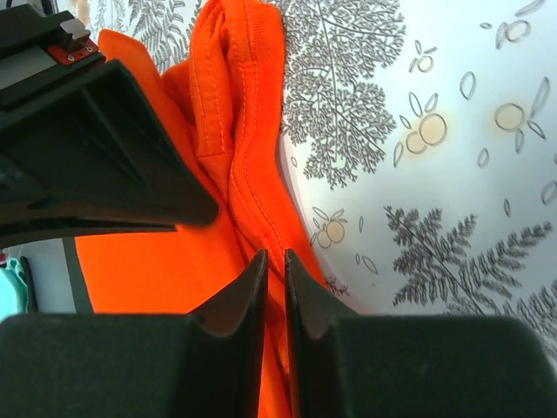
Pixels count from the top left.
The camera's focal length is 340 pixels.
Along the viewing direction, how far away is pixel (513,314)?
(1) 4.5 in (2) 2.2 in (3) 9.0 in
(1)
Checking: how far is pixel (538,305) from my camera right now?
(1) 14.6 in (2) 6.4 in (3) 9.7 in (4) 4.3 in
(4)
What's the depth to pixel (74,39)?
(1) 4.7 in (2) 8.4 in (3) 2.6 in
(1)
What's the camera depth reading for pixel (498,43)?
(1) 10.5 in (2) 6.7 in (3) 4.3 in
(3)
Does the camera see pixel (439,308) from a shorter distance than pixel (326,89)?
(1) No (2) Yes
(2)
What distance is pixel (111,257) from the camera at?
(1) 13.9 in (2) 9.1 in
(2)
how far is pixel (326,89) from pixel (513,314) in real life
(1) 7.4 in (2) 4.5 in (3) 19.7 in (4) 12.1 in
(2)
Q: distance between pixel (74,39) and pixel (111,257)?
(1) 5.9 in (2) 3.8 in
(1)
